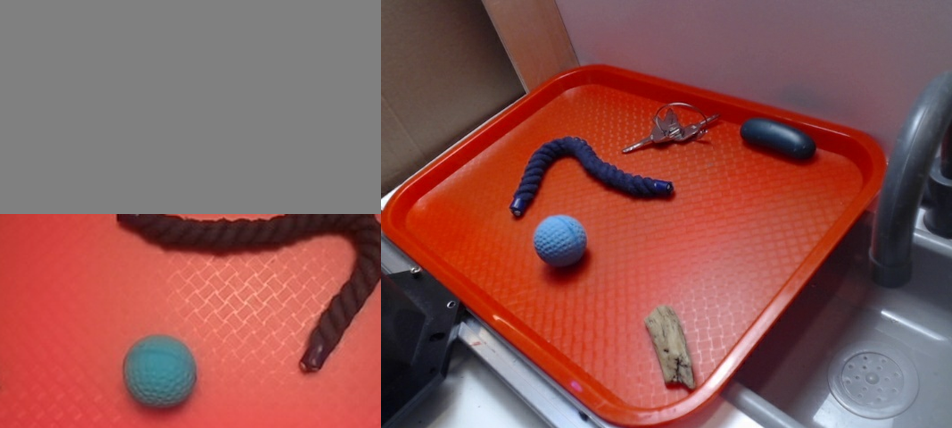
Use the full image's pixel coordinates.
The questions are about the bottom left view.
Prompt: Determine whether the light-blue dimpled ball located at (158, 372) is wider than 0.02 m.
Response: Yep

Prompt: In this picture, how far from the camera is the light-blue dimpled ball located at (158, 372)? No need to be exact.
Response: Roughly 0.28 m.

